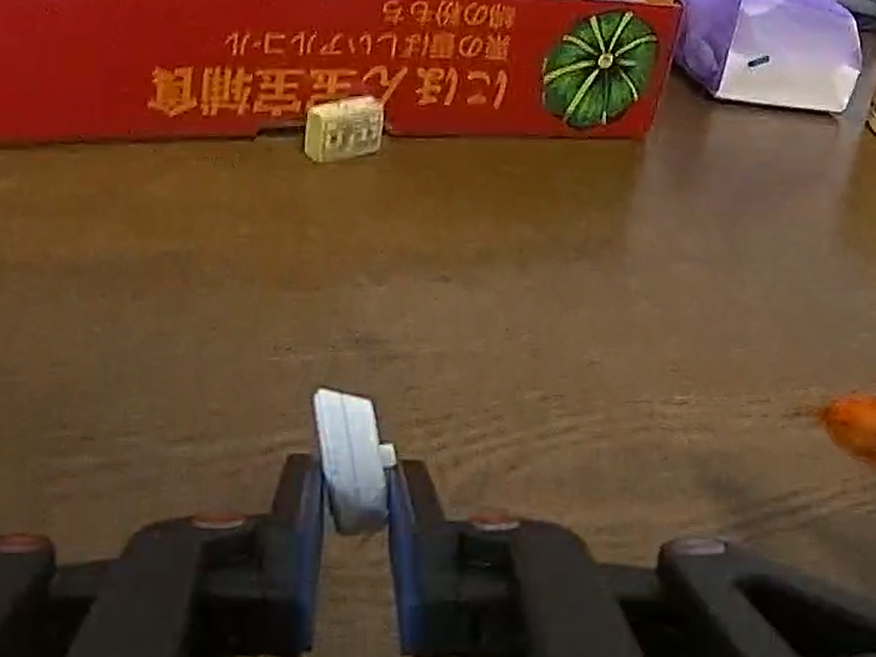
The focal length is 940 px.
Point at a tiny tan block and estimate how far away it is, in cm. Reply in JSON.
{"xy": [344, 128], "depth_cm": 37.9}
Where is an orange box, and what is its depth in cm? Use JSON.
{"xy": [31, 59], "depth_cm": 34.9}
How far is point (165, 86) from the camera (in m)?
0.369
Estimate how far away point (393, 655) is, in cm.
18.9
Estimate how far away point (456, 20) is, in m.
0.381
